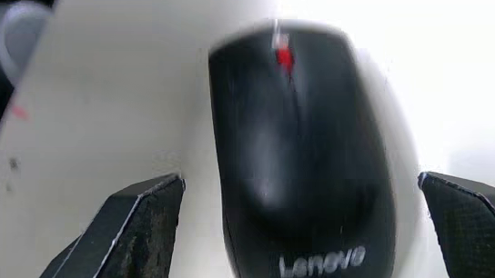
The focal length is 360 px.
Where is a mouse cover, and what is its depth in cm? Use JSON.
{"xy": [299, 173], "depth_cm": 10.6}
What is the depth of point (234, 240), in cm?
10.9
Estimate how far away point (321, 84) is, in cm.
12.2
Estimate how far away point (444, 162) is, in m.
0.136
